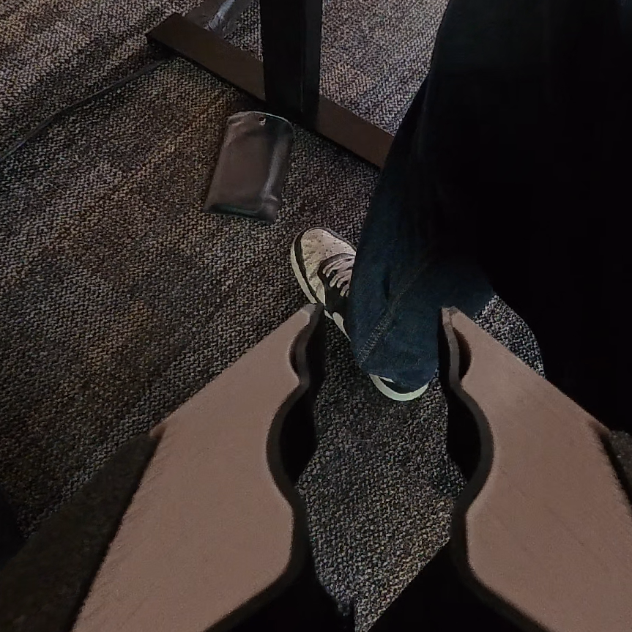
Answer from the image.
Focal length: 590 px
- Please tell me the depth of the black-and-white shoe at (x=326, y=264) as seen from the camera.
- approx. 0.859 m
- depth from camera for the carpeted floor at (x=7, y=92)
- approx. 1.097 m
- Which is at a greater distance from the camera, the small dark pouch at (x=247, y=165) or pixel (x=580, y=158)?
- the small dark pouch at (x=247, y=165)
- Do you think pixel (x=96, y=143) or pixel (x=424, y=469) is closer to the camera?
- pixel (x=424, y=469)
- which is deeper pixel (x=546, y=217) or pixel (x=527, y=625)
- pixel (x=546, y=217)
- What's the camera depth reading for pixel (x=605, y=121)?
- approx. 0.291 m
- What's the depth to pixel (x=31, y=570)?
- approx. 0.074 m
